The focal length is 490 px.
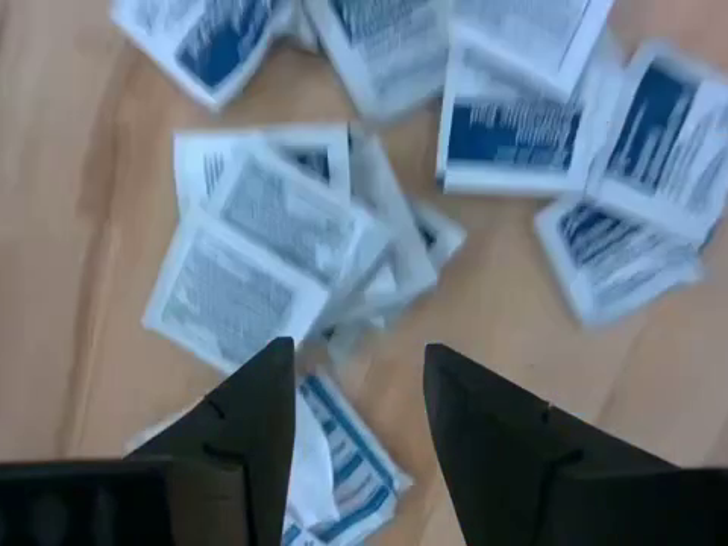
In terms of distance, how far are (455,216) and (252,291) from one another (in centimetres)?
7.2

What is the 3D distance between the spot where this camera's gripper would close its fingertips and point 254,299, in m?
0.054

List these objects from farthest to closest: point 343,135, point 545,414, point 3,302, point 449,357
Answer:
point 3,302
point 343,135
point 449,357
point 545,414

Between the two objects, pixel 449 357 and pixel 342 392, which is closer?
pixel 449 357

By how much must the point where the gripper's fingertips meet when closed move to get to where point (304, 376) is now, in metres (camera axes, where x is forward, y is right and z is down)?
(0.063, -0.022, 0.017)

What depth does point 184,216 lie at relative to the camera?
147 millimetres

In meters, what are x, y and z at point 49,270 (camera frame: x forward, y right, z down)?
(0.159, -0.108, -0.001)

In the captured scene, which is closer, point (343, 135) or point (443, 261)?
point (343, 135)

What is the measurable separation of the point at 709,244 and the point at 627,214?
0.036 m

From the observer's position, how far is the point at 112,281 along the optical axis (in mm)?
162

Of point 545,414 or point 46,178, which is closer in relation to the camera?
point 545,414

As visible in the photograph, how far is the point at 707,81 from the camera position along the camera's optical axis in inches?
6.46

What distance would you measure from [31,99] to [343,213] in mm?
107

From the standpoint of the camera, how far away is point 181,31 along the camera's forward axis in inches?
5.61

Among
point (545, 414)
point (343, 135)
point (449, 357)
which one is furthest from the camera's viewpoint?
point (343, 135)

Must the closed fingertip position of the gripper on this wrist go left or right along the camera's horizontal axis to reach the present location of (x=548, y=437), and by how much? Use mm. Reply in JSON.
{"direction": "right", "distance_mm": 24}

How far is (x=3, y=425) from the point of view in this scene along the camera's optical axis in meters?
0.169

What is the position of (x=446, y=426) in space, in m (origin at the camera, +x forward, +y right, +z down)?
(0.092, 0.015, 0.028)

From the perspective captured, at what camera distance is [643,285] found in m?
0.177

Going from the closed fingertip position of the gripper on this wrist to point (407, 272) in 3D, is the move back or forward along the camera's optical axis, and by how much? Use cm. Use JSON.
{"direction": "forward", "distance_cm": 4.5}

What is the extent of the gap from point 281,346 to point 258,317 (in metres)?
0.053

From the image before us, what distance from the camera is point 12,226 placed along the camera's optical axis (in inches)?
6.08

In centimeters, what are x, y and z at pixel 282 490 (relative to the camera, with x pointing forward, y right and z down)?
(8.9, -1.5, 4.0)

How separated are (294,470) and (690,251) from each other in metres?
0.154

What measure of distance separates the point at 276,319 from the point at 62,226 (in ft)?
0.262

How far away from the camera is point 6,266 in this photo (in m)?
0.157

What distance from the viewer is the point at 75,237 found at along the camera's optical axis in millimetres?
157
